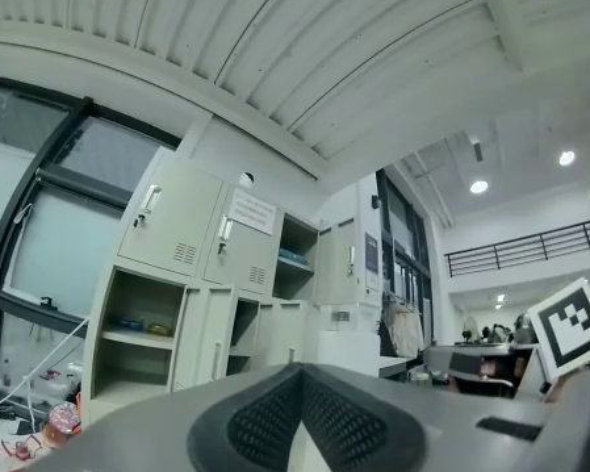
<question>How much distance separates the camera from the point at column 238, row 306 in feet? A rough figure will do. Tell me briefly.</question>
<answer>Maybe 3 feet.</answer>
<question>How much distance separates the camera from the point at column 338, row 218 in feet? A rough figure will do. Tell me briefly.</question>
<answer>Maybe 7 feet.</answer>
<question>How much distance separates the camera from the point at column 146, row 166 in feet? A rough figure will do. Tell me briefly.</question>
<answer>Maybe 4 feet.</answer>
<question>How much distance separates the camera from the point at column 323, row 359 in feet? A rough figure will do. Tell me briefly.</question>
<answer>Maybe 3 feet.</answer>
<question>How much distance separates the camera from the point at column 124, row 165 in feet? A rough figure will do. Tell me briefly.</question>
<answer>Maybe 4 feet.</answer>
